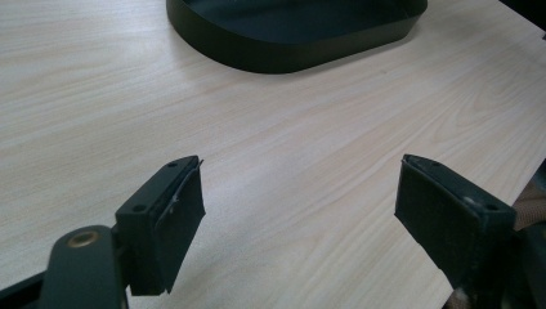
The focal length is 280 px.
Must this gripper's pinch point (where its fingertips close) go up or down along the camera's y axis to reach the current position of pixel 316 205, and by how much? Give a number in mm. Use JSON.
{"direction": "down", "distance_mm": 24}

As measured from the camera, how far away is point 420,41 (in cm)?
31.5

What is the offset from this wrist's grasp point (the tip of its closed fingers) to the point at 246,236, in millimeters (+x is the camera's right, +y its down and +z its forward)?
(-24, 37, 34)

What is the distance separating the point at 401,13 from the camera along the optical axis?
0.336 m

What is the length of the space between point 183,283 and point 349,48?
22.6cm

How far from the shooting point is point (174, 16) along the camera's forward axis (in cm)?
21.0

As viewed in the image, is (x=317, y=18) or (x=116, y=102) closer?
(x=116, y=102)

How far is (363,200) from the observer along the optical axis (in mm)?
177

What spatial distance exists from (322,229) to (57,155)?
0.486 ft

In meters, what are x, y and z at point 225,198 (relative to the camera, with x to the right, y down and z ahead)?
(-0.025, 0.025, 0.155)

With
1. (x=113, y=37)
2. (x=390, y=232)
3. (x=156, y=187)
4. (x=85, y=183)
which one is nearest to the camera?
(x=156, y=187)

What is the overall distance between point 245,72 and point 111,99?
0.309ft

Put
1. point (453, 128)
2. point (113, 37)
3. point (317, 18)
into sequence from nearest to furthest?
point (113, 37), point (453, 128), point (317, 18)

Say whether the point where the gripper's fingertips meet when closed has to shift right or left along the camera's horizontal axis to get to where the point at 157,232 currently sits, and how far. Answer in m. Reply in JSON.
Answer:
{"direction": "left", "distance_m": 0.038}

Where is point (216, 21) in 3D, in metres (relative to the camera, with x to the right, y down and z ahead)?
(-0.047, -0.114, 0.238)

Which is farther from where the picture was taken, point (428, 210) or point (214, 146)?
point (214, 146)

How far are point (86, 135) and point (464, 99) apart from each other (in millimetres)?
318

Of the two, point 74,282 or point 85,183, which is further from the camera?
point 85,183

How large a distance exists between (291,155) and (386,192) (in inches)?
2.69

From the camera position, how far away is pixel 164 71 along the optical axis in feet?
0.638

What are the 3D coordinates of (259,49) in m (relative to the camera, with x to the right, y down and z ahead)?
(-0.009, -0.074, 0.198)

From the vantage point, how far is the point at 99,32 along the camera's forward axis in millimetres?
199

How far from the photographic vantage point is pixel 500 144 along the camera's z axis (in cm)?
24.7

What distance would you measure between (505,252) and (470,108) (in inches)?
9.92

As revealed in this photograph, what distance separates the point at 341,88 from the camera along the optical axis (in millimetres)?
233

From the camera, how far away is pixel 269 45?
7.74 inches

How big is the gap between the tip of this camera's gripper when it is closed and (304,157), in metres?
0.072
